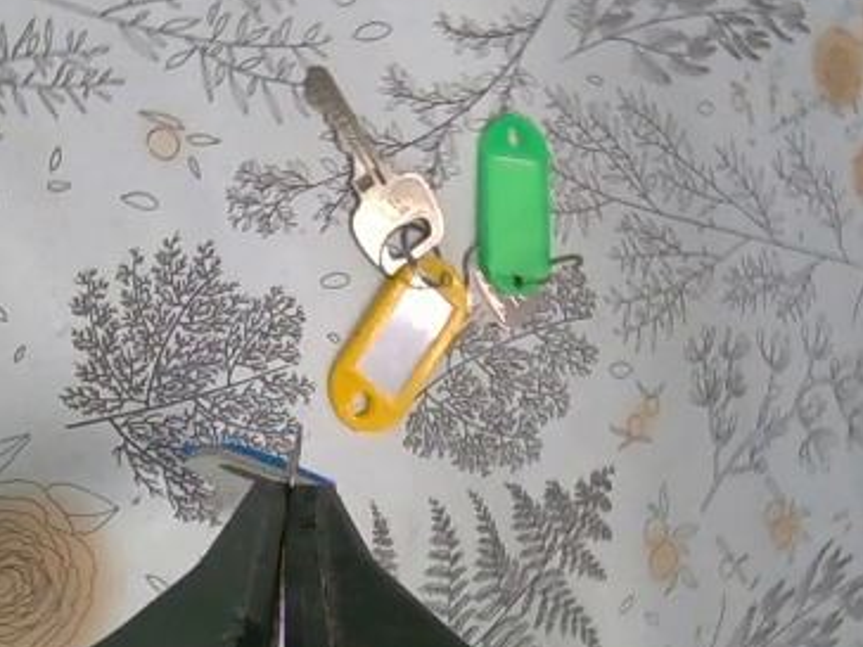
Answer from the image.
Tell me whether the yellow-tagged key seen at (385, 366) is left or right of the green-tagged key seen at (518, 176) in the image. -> left
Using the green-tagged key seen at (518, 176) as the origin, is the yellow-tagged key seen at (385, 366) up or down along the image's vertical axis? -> down
